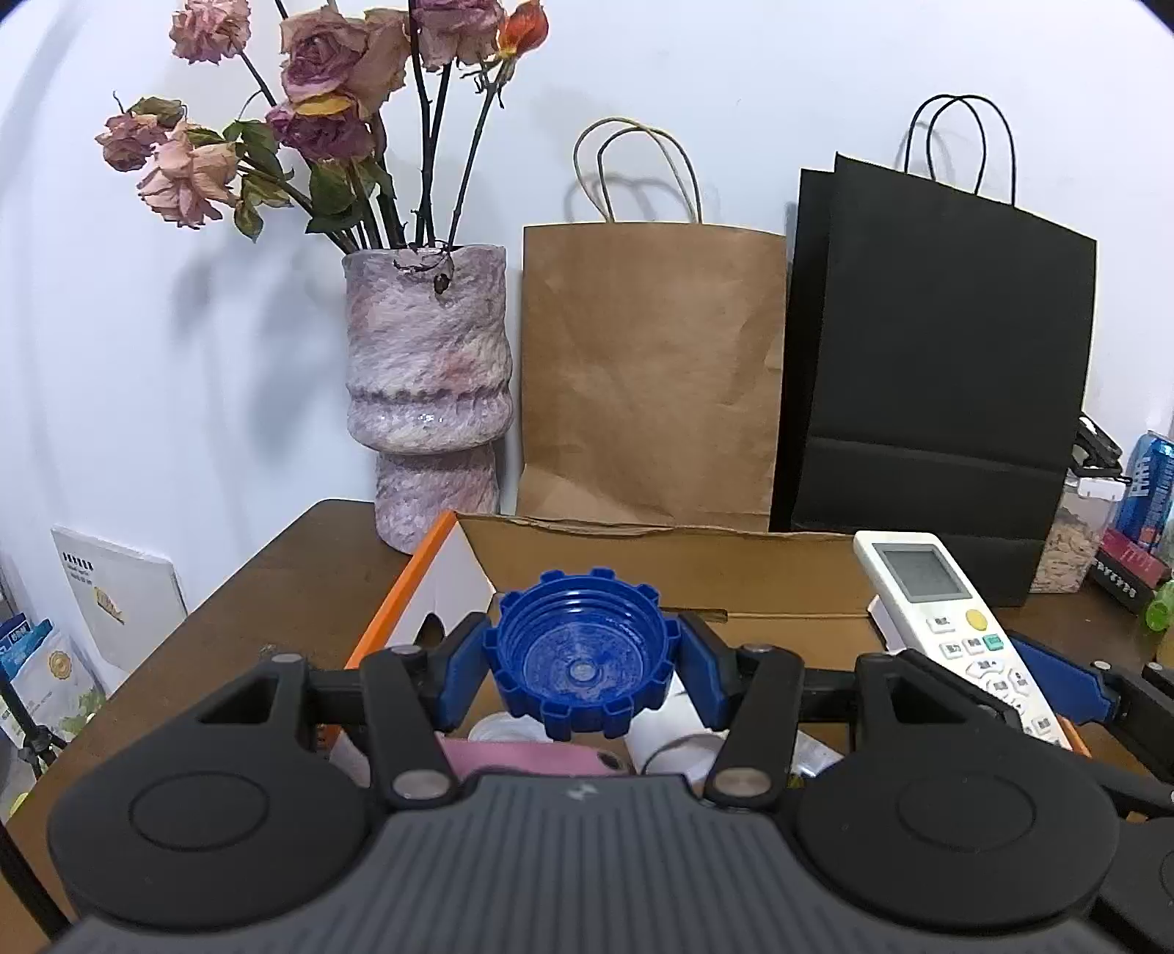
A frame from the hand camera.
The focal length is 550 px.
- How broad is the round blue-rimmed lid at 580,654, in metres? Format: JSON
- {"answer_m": 0.048}
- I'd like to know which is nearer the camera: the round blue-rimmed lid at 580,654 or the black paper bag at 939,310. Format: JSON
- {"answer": "round blue-rimmed lid"}
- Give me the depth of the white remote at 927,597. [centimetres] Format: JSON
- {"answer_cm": 15.8}
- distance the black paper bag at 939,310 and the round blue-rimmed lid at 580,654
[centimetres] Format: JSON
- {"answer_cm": 33.7}
